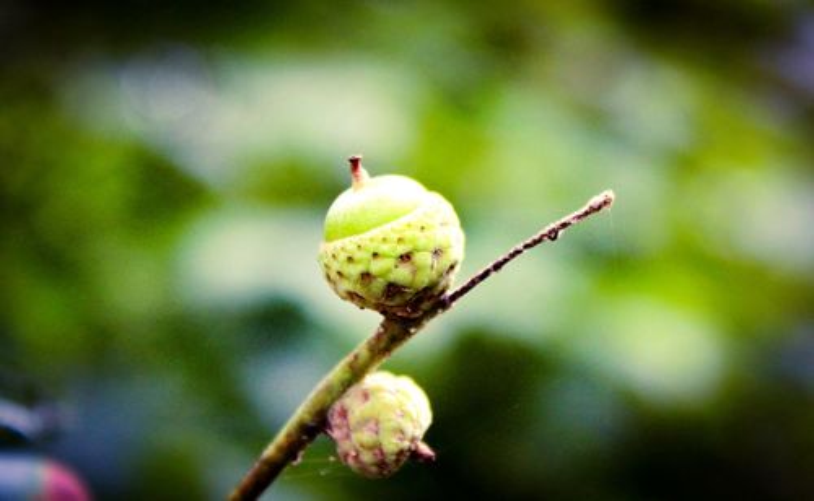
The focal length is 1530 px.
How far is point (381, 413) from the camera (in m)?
0.165
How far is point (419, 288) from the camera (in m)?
0.164
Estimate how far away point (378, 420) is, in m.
0.165
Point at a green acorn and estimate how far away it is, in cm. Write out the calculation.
Position in the image: (391, 244)
Edge pixels: (350, 158), (432, 301)
Span in the image = √((432 - 350)² + (301 - 158)²) = 165 px
True span ≈ 1.8 cm
Distance = focal length · true span / span in the image = 1530 · 1.8 / 165 = 16.7 cm
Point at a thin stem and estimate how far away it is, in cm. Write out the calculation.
Position in the image: (533, 243)
Edge pixels: (443, 301), (612, 192)
Span in the image = √((612 - 443)² + (301 - 192)²) = 201 px
True span ≈ 2.0 cm
Distance = focal length · true span / span in the image = 1530 · 2.0 / 201 = 15.2 cm
